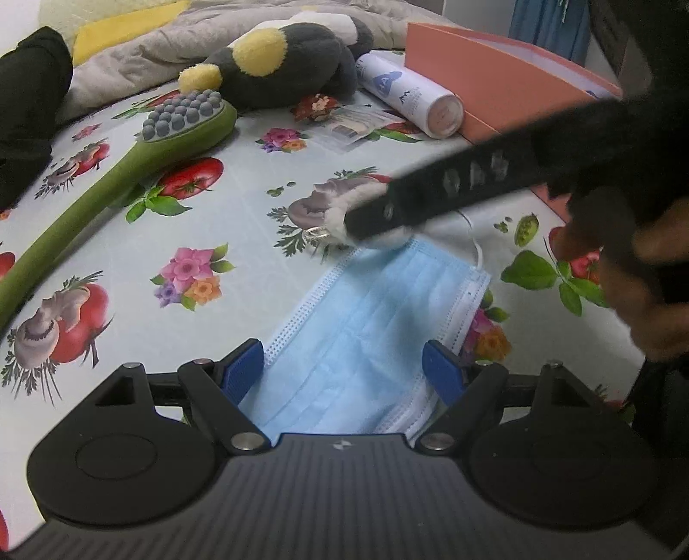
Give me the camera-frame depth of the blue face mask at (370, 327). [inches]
Roughly 6.9 in.

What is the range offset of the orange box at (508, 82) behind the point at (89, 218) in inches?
Roughly 1.5 in.

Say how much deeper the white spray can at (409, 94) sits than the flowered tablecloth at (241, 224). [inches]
Roughly 3.7 in.

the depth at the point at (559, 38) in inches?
Roughly 53.5 in.

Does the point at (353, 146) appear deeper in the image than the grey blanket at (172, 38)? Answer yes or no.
No.

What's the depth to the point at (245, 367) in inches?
Roughly 4.9 in.

